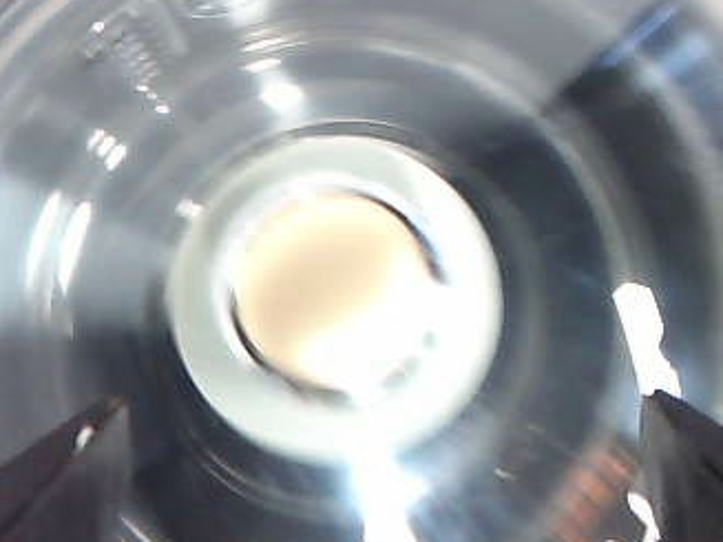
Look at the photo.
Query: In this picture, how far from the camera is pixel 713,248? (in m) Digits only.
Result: 0.273
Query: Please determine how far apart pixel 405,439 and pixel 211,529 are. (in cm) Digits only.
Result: 13.4
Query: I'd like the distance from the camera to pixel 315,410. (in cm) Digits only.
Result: 22.0
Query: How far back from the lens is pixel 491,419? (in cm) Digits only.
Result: 35.1
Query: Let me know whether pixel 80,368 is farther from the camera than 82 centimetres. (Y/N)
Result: N
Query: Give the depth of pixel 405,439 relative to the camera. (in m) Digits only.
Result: 0.224
